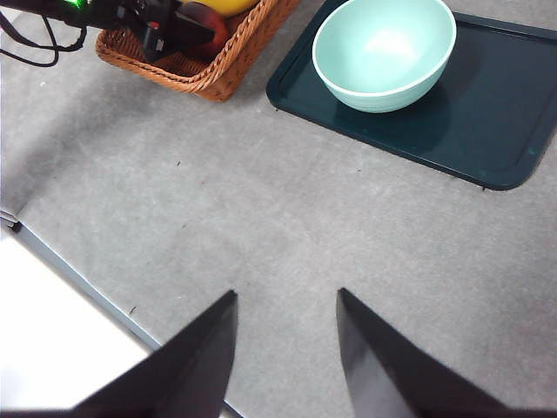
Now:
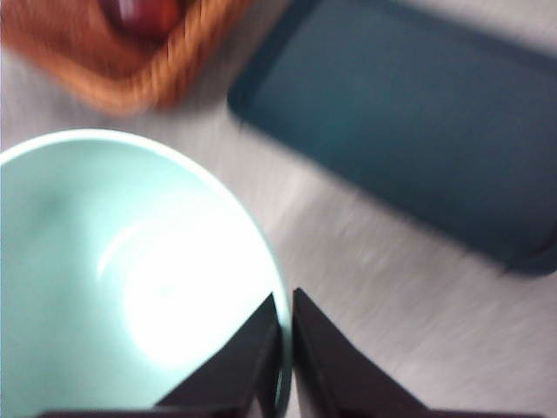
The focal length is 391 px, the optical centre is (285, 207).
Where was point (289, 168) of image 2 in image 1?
[314, 133]
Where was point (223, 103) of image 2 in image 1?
[263, 96]
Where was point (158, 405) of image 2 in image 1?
on the gripper
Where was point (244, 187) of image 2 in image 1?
[280, 150]
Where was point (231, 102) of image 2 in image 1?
[268, 93]
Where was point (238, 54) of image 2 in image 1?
[274, 61]
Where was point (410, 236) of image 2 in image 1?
[408, 171]
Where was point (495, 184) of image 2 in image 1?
[473, 127]
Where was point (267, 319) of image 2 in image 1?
on the gripper
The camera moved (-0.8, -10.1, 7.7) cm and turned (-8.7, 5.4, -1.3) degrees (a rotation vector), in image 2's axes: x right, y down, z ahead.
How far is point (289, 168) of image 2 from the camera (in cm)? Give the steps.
In image 1: (314, 133)
Lens distortion: small
Without the rotation = (314, 133) rotated by (8.7, -5.4, 1.3) degrees = (280, 70)
Disparity in y = 70 - 168 = -98 px
Pixels from centre = 70 - 207 = -137 px
Depth = (focal length * move down - pixels from centre * move ahead) / disparity = (391 * (-10.1) - (-137) * 7.7) / (-98) = (-3949.1 - (-1054.9)) / (-98) = -2894.2 / (-98) = 29.5 cm
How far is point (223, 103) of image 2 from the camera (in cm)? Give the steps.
In image 1: (263, 96)
Lens distortion: small
Without the rotation = (263, 96) rotated by (8.7, -5.4, 1.3) degrees = (227, 26)
Disparity in y = 26 - 103 = -77 px
Pixels from centre = 26 - 207 = -181 px
Depth = (focal length * move down - pixels from centre * move ahead) / disparity = (391 * (-10.1) - (-181) * 7.7) / (-77) = (-3949.1 - (-1393.7)) / (-77) = -2555.4 / (-77) = 33.2 cm
